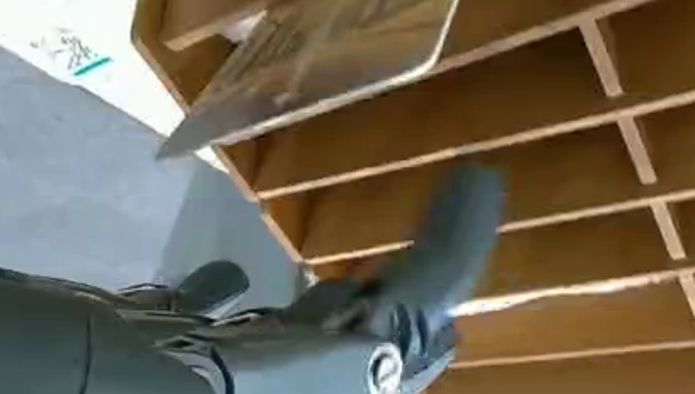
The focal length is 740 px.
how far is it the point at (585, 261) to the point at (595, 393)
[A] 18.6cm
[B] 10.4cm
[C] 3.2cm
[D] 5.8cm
[D]

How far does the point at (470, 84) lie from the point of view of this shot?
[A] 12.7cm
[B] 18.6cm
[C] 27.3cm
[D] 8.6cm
[B]

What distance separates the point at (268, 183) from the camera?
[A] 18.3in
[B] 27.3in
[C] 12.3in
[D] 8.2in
[D]

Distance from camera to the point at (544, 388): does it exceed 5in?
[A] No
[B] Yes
[B]

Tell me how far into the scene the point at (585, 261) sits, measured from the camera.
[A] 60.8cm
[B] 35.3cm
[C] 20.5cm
[C]

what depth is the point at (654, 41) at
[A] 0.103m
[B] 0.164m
[B]

